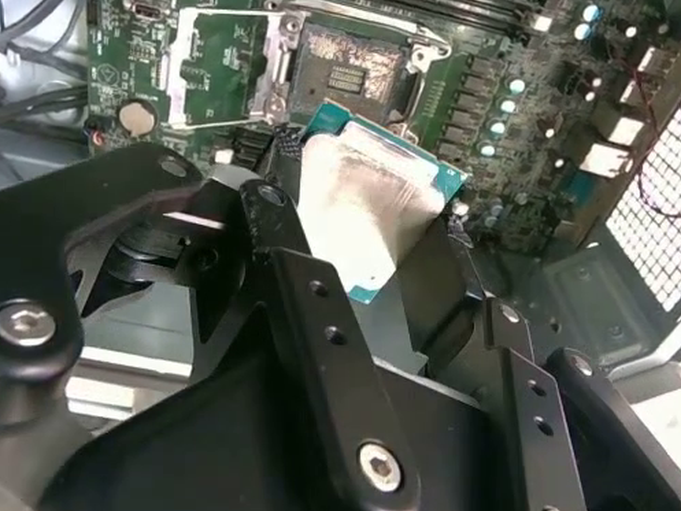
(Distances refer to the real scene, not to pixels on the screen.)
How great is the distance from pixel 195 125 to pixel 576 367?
10.43 inches

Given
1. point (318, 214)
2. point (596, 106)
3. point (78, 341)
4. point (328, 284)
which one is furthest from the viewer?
point (596, 106)

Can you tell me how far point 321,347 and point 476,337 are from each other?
0.162 ft

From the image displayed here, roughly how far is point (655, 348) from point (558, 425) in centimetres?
18.9

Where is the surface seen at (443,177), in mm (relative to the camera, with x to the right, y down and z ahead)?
(27, -21, 146)

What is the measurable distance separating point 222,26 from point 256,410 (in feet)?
0.86

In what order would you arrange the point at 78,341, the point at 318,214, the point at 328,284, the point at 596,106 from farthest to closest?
the point at 596,106 > the point at 318,214 > the point at 328,284 > the point at 78,341

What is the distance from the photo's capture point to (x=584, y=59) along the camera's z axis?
29.4cm

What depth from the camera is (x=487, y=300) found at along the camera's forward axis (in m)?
0.12

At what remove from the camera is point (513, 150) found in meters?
0.33

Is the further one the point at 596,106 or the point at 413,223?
the point at 596,106

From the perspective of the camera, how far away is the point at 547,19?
26.6cm

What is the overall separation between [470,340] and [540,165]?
250 millimetres

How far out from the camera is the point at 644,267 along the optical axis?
0.28 m

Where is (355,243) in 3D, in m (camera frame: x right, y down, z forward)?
(0.004, -0.004, 0.154)

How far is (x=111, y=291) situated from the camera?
96 mm

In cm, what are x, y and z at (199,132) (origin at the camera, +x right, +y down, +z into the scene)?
(-8.4, -7.4, 32.0)

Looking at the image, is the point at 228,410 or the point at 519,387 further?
the point at 519,387

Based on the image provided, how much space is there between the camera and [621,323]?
270 mm

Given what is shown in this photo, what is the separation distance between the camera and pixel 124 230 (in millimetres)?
88

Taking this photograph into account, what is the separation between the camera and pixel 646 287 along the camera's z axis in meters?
0.28

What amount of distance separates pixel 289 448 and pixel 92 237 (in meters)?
0.04
